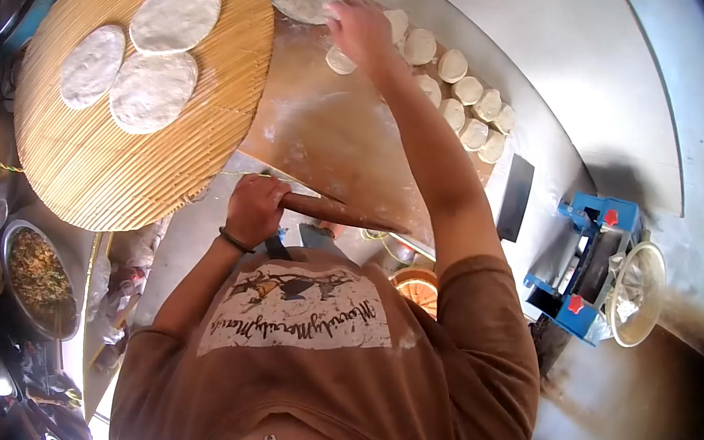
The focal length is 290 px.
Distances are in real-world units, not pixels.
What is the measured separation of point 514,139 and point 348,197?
21.58 inches

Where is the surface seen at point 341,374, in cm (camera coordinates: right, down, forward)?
(-0.6, 12.1, 20.1)

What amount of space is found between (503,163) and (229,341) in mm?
789

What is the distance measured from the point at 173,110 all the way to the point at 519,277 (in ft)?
3.56

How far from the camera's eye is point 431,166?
30.5 centimetres

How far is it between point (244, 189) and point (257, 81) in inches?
7.35

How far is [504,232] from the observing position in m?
0.79

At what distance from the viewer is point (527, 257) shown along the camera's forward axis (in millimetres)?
876

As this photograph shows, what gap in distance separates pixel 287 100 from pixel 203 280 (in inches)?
14.11

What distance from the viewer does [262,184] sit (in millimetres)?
468

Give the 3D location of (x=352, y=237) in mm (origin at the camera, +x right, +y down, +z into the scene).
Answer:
(4, 120, 1959)

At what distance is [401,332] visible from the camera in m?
0.24

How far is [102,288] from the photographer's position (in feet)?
2.98

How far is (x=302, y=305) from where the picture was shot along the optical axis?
10.28 inches

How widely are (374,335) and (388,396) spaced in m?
0.06

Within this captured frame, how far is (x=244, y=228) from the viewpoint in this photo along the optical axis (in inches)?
17.02

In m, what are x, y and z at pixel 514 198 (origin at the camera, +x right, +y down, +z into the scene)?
(0.509, -0.067, 0.787)

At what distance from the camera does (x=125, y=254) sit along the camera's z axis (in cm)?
140.8
